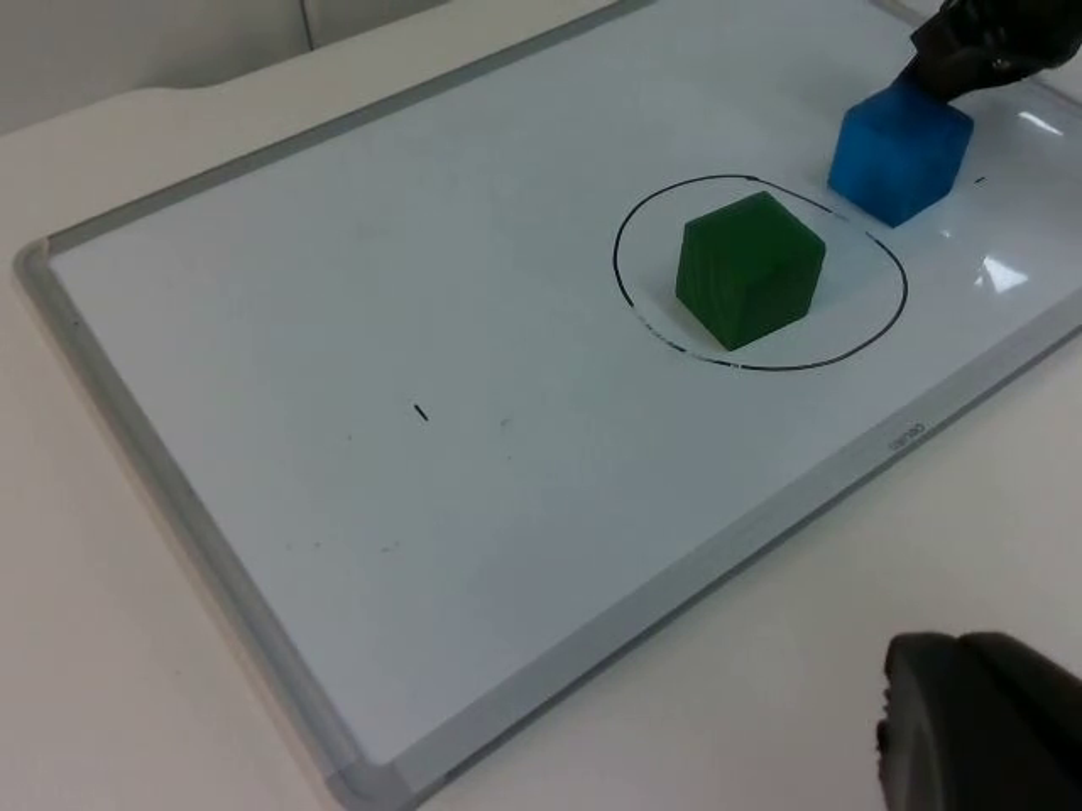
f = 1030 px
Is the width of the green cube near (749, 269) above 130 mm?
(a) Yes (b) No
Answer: (b)
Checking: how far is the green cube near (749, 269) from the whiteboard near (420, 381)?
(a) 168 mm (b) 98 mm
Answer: (a)
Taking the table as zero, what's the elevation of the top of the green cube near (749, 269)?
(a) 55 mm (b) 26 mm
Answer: (a)
